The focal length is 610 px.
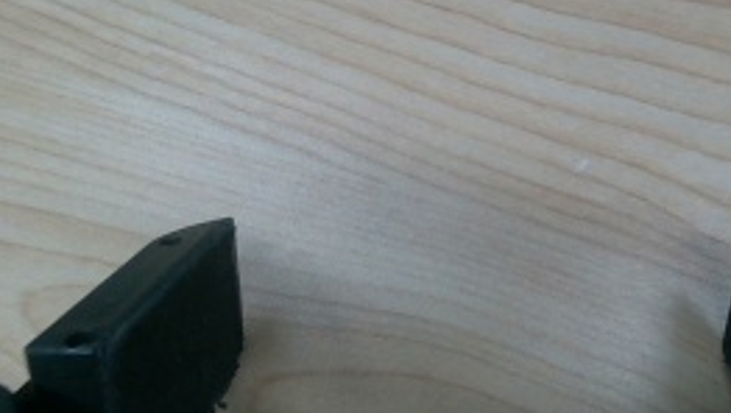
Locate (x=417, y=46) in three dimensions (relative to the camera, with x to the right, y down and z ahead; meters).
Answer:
(0.012, -0.035, 0.134)

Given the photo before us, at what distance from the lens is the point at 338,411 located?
0.098m

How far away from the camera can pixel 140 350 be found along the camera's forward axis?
66mm

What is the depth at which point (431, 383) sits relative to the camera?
9.8cm

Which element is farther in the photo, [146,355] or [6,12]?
[6,12]

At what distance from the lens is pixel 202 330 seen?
3.14 inches

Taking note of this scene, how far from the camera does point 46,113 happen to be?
0.134 meters

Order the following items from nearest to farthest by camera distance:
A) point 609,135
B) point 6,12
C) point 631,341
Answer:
point 631,341
point 609,135
point 6,12

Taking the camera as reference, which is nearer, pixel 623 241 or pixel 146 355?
pixel 146 355

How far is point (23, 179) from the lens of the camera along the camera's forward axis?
126 millimetres

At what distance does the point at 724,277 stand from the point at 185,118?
0.357 feet

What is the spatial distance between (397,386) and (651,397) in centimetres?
4.1

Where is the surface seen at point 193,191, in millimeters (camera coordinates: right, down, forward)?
(-33, -3, 121)

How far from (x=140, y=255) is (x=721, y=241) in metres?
0.097

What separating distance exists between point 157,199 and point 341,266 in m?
0.039

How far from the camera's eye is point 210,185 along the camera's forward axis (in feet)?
0.399

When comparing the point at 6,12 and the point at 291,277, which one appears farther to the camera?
the point at 6,12

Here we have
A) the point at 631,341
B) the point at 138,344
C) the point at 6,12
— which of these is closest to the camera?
the point at 138,344

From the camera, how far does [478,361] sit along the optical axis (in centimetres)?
9.9

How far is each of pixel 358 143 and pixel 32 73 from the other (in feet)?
0.246

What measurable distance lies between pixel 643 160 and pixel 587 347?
0.040m

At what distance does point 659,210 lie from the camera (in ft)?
0.358

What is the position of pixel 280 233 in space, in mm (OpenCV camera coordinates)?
(-15, 5, 115)
